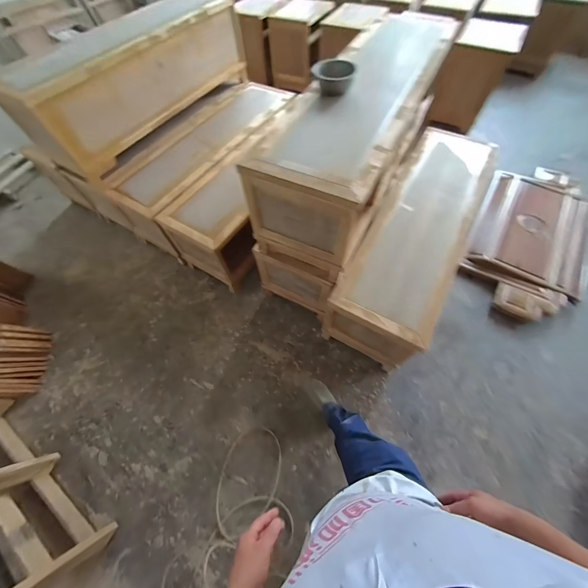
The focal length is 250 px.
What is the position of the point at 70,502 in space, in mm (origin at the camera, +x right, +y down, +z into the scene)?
(-1049, 979, 1176)

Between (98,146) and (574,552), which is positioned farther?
(98,146)

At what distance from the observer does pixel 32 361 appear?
139.9 centimetres

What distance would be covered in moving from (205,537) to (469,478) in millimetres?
1247

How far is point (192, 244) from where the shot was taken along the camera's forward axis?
4.956 feet

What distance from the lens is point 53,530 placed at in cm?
110.2

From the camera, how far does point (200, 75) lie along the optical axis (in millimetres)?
1783

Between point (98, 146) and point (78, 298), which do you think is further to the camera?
point (78, 298)

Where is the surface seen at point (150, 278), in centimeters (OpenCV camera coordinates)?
(-104.1, -11.6, 181.7)

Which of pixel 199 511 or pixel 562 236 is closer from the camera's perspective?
pixel 199 511

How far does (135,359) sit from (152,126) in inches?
59.96

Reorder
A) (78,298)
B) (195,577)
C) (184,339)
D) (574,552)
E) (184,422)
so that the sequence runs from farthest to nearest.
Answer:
1. (78,298)
2. (184,339)
3. (184,422)
4. (195,577)
5. (574,552)

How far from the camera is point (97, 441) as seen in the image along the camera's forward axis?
1327 millimetres

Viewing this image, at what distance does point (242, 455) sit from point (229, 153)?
182.8cm

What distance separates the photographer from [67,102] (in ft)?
4.32

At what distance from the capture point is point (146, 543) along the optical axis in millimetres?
1128

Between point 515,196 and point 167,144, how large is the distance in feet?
8.58

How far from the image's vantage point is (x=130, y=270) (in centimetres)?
185.7

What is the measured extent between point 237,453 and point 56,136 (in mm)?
1894

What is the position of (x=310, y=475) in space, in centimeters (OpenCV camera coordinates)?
(8.1, 87.8, 121.3)

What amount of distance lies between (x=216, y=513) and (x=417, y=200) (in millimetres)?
1862

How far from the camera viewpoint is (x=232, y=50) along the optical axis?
6.071 feet

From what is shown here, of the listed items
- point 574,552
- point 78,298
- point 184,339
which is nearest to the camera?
point 574,552
